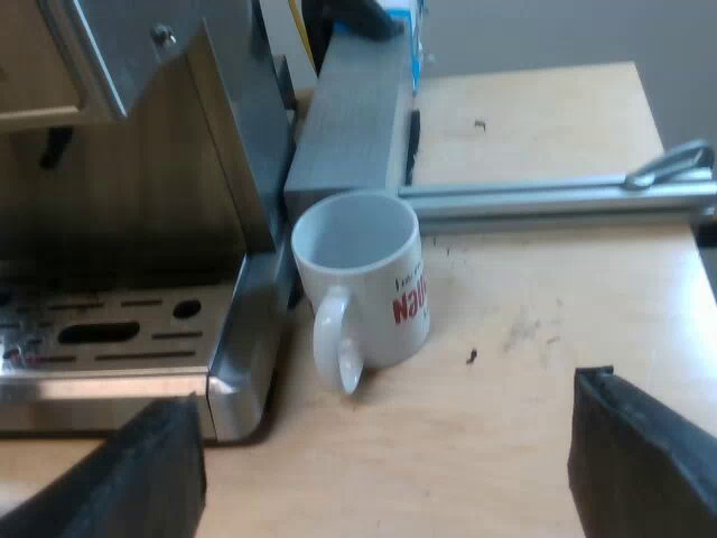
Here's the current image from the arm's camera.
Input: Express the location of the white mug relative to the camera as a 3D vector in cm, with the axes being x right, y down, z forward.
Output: (-0.8, -2.8, 47.2)
